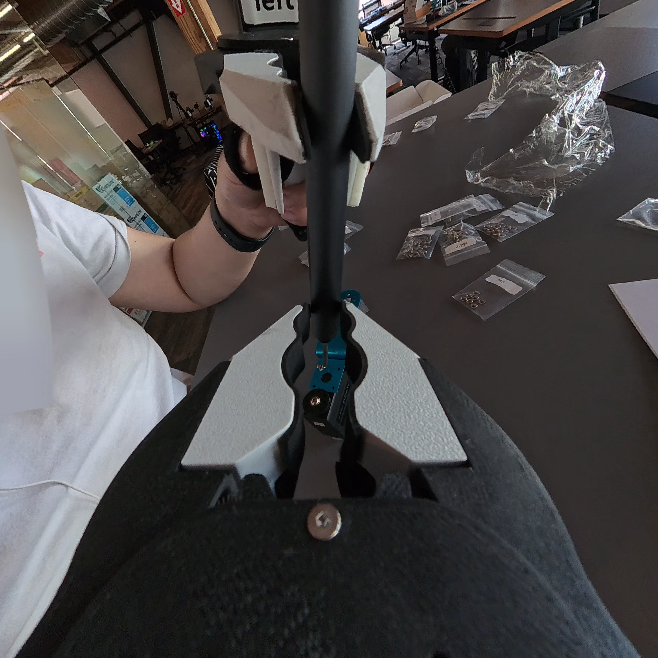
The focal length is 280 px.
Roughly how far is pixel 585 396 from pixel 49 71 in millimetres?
4485

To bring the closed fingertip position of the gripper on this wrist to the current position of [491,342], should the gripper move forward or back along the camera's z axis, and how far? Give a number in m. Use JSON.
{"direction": "forward", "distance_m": 0.068}

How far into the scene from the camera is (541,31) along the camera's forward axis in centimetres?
191.2

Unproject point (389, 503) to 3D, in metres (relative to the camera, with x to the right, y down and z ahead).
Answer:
(0.012, 0.033, 0.052)

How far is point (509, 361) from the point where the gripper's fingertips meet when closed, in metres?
0.15

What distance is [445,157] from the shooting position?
43.0 cm

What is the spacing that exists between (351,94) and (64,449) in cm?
27.2

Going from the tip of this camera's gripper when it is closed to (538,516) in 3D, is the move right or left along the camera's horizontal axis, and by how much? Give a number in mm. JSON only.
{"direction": "right", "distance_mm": 43}

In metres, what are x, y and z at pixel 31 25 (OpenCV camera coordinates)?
(-4.367, -4.452, 4.050)

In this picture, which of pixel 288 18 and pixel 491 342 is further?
pixel 491 342

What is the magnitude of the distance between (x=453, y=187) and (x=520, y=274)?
187 millimetres

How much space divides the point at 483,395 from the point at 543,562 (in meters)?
0.17

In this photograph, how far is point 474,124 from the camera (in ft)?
1.51

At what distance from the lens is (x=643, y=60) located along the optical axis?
397 mm

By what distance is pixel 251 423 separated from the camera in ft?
0.24

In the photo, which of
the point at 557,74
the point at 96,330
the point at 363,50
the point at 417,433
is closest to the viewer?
the point at 417,433

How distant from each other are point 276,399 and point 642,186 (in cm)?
39.2

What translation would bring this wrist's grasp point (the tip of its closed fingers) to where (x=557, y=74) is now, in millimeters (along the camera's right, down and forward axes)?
(369, -396, 291)

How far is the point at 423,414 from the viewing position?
0.247 feet

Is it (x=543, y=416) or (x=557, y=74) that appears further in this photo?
(x=557, y=74)

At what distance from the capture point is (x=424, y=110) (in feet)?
1.92

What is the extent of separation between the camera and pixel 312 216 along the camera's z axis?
11.1cm

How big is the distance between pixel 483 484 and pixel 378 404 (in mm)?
29

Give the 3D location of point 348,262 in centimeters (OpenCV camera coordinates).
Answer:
(2.5, -8.6, 35.7)

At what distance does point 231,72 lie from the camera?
4.15 inches

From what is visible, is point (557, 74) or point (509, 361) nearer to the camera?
point (509, 361)

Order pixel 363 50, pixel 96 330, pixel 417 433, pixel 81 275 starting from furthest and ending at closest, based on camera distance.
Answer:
pixel 81 275
pixel 96 330
pixel 363 50
pixel 417 433
